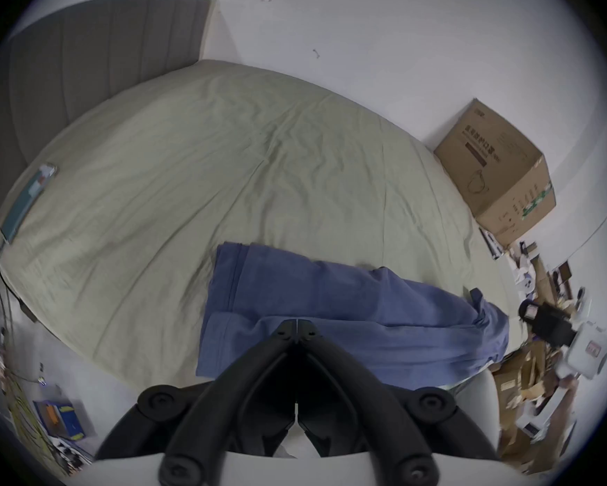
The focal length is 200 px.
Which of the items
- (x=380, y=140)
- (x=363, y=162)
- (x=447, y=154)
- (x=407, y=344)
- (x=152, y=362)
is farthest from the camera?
(x=447, y=154)

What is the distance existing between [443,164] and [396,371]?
4.031ft

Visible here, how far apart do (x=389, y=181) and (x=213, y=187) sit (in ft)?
1.317

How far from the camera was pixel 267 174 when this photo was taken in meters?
0.293

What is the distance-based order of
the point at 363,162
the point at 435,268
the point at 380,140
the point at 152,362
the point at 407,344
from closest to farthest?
the point at 152,362 → the point at 407,344 → the point at 435,268 → the point at 363,162 → the point at 380,140

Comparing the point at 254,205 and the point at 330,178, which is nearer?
the point at 254,205

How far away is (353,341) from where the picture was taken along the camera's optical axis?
20.3 cm

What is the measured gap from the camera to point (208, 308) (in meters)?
0.168

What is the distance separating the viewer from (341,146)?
44.7 cm

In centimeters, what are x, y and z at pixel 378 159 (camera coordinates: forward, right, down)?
(49.4, 20.9, -23.1)

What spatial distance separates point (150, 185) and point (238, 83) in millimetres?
540

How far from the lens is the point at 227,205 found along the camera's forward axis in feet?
0.778

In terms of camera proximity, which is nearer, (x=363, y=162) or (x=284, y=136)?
(x=284, y=136)

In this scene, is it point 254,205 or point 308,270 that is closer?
point 308,270

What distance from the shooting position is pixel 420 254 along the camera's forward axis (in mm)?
344

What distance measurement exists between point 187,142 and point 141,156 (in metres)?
0.083

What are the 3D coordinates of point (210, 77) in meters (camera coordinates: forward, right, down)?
(0.471, -0.321, -0.570)

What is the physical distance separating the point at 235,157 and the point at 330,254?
21.3cm

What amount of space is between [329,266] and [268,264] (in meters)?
0.075

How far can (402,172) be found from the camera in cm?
52.3

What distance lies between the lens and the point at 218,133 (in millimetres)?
308

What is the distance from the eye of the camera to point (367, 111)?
817 millimetres

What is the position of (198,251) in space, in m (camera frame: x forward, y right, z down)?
(0.193, -0.113, 0.009)
